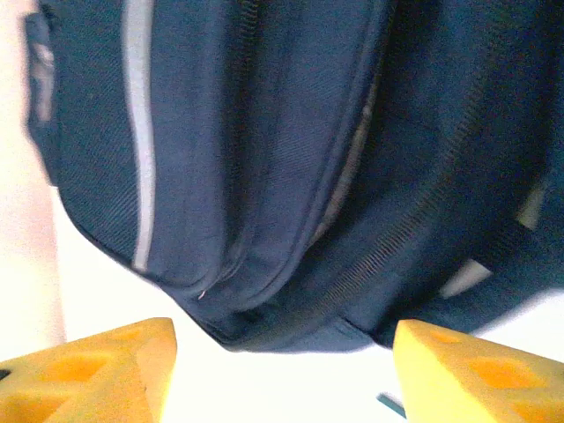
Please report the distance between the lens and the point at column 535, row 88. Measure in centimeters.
Approx. 9.8 centimeters
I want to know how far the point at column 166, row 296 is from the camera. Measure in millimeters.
Approx. 350 millimeters
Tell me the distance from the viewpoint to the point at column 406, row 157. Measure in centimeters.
Approx. 11.6 centimeters
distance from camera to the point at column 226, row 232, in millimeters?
Approx. 148 millimeters
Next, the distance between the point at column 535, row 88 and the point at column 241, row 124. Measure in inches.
Approx. 3.7 inches
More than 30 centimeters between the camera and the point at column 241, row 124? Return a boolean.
False
